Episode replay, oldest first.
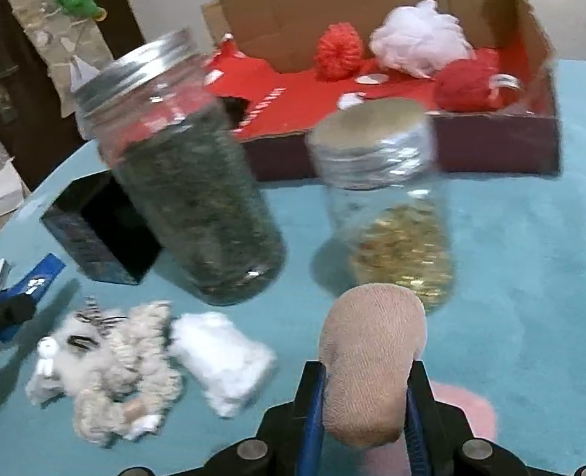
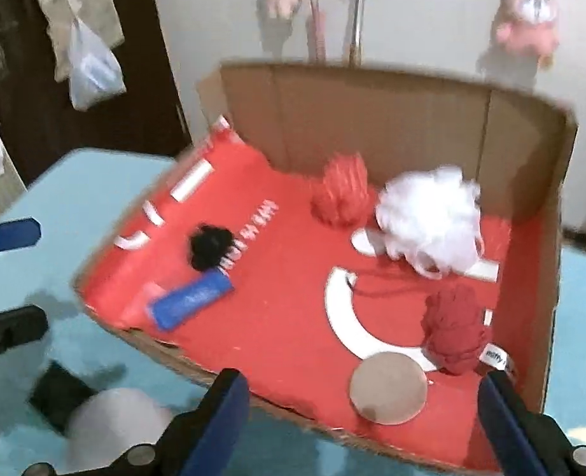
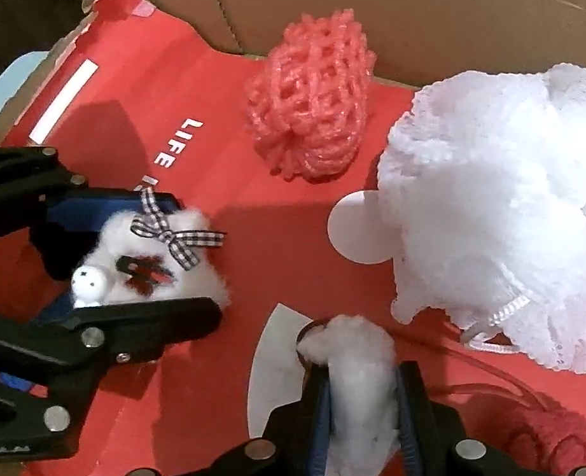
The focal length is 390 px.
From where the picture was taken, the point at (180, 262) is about 5.7 inches away.
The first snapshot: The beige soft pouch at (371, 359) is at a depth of 4.0 inches.
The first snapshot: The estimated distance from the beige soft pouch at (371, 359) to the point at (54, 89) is 62.1 inches.
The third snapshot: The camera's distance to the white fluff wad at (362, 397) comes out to 3.9 inches.
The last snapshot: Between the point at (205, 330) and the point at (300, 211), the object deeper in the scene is the point at (300, 211).
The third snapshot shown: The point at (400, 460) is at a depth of 4.3 inches.
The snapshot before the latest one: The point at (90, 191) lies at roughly 21.3 inches from the camera.
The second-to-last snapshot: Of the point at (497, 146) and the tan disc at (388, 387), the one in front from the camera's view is the tan disc at (388, 387).
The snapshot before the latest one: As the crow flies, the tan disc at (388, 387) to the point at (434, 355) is 1.6 inches.
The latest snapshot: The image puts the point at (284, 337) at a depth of 5.5 inches.
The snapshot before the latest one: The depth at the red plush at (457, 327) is 9.7 inches.
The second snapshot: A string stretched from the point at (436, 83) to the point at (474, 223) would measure 4.9 inches.
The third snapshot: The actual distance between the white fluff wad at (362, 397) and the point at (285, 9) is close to 7.0 inches.
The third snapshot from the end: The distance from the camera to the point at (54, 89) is 47.8 inches.
